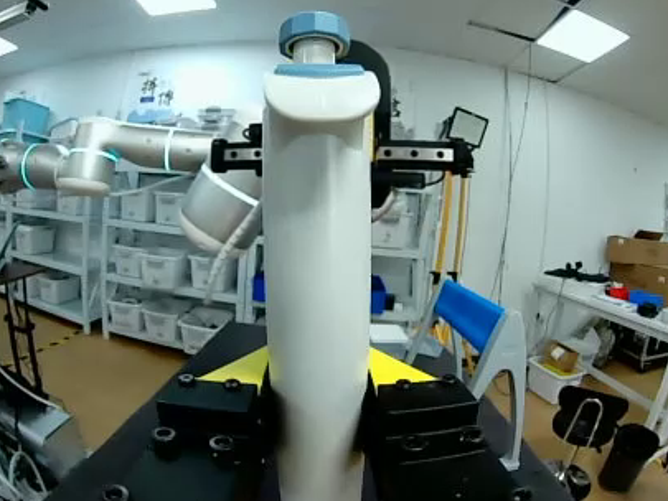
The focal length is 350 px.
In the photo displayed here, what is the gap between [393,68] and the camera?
8.568 feet

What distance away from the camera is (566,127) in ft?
8.69

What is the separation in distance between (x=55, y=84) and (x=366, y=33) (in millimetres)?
3377

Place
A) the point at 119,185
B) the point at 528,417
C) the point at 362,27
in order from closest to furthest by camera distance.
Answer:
1. the point at 528,417
2. the point at 362,27
3. the point at 119,185

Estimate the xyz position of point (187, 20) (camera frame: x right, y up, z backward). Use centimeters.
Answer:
(-119.0, 185.7, -219.4)

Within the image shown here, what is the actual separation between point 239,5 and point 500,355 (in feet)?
8.81

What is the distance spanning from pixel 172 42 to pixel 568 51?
347.8 cm

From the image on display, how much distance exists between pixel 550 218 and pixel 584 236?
0.49m

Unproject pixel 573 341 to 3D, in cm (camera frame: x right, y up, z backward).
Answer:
(210.5, -84.6, -246.6)

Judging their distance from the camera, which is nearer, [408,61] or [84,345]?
[84,345]

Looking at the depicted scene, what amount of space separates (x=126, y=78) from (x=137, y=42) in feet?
1.24

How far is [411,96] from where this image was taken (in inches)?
103.63

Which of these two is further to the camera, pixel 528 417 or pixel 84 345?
pixel 84 345

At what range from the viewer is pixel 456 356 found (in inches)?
27.43

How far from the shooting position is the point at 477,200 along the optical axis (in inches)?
105.89

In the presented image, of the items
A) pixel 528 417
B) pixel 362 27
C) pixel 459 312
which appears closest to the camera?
pixel 459 312

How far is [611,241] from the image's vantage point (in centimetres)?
255.4

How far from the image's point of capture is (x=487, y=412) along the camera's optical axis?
62.1 cm

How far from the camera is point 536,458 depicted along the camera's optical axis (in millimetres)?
435

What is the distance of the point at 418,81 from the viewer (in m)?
2.62

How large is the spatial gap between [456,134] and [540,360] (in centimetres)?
171.6

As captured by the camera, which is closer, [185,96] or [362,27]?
[362,27]

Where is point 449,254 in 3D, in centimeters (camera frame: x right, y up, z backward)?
(91.2, -4.1, -265.1)
